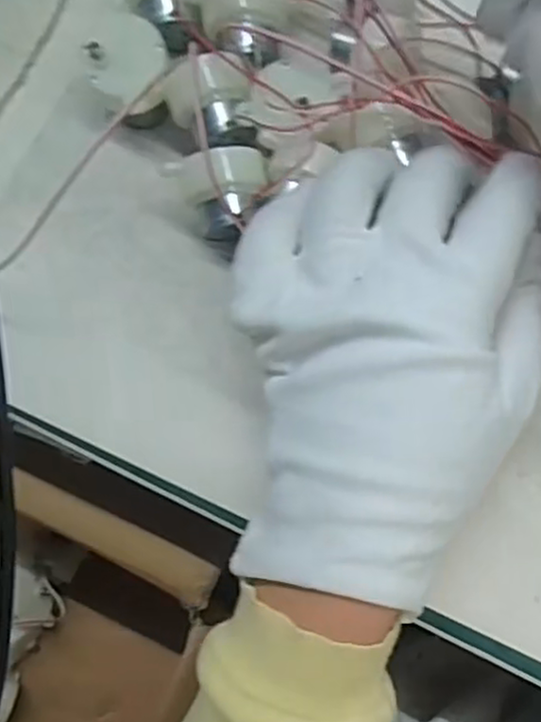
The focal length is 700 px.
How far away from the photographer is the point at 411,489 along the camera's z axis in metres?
0.21

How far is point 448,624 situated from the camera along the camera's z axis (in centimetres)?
24.0

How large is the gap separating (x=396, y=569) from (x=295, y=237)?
4.40 inches

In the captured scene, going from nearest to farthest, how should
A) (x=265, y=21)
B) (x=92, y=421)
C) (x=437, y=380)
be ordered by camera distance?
(x=437, y=380) → (x=92, y=421) → (x=265, y=21)

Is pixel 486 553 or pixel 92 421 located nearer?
pixel 486 553

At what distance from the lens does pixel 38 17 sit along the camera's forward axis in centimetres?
34.1

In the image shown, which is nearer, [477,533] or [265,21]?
[477,533]

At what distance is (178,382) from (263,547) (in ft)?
0.30

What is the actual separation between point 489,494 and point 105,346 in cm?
15.9

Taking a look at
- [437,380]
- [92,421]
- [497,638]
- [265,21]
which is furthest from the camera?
[265,21]

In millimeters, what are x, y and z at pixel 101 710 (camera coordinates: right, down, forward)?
(-120, 244, 475)

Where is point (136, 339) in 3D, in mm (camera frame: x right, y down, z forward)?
(-51, -6, 295)

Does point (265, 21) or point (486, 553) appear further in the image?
point (265, 21)

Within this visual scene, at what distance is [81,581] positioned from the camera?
47.9 centimetres

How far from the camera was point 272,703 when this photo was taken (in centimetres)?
20.4

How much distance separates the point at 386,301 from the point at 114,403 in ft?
0.40

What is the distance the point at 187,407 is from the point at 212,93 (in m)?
0.12

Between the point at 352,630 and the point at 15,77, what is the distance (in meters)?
0.26

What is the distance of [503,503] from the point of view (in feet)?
0.83

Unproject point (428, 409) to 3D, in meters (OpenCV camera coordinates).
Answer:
(0.047, 0.015, 0.208)

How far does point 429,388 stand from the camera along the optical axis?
20.9cm

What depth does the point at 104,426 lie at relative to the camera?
0.28 meters

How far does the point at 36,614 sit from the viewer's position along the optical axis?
0.45 meters
